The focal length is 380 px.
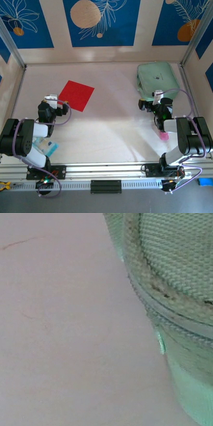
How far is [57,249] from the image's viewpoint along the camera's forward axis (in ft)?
0.83

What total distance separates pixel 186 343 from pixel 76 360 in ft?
0.34

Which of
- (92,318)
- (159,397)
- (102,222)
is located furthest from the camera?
(102,222)

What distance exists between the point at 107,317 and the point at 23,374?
52 millimetres

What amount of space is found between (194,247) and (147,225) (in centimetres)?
1.8

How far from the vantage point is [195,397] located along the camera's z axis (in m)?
0.14

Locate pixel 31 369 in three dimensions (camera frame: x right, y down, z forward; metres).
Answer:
(-0.038, 0.025, 0.204)

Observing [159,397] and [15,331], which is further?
[15,331]

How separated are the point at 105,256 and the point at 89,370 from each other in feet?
0.26

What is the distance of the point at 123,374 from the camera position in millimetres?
188

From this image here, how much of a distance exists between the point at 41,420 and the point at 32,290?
84 mm

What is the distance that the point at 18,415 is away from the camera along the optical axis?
0.626 feet

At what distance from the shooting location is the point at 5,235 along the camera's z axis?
27.7 centimetres

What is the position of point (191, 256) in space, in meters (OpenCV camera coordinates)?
(0.023, -0.017, 0.101)

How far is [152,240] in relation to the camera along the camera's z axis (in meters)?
0.11

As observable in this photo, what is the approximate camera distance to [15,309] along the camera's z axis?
0.760ft

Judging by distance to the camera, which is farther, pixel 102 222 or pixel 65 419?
pixel 102 222

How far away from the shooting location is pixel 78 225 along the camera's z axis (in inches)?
10.35

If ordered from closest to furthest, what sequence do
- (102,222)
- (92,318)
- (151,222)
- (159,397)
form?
(151,222) → (159,397) → (92,318) → (102,222)

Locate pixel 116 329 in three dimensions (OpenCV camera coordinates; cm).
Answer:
(0.6, 0.5, 20.4)

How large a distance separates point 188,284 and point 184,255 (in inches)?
0.43

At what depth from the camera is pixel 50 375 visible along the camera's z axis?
0.652 ft
